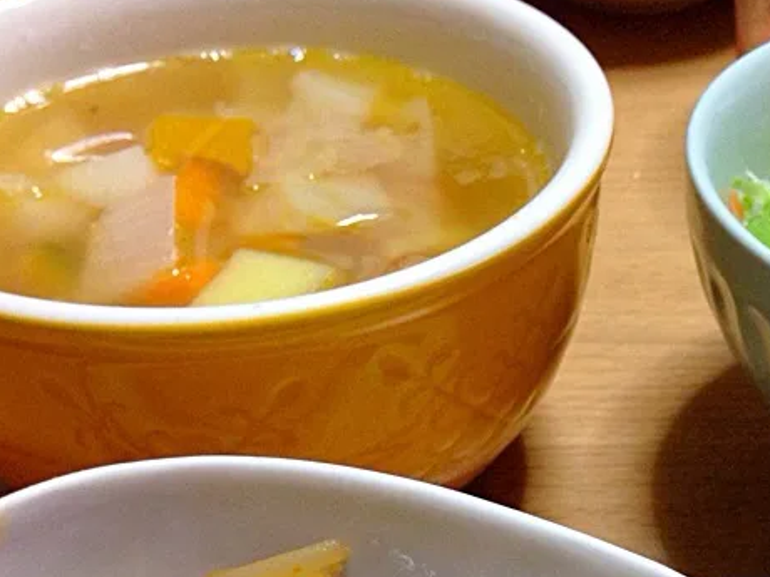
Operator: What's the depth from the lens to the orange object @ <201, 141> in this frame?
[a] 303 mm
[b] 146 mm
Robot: [a] 303 mm
